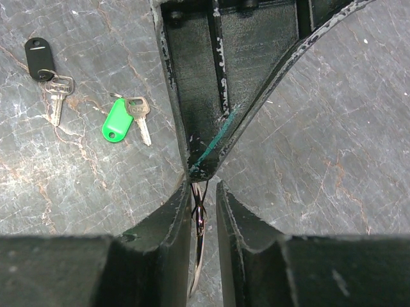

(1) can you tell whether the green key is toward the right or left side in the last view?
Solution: Left.
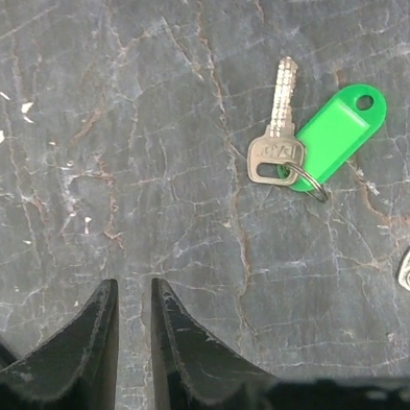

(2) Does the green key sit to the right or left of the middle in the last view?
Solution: Right.
